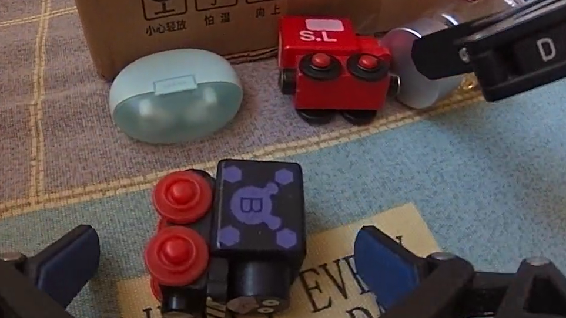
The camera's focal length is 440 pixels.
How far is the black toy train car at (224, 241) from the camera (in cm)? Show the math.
Actual size ≈ 4.5 cm
Endpoints: (149, 241), (305, 241)
Size in the image = 305 - 149 = 156 px
Distance from the camera = focal length × actual size / size in the image = 440 × 4.5 / 156 = 12.7 cm
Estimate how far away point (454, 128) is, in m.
0.193
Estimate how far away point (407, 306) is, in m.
0.073
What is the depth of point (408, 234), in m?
0.157
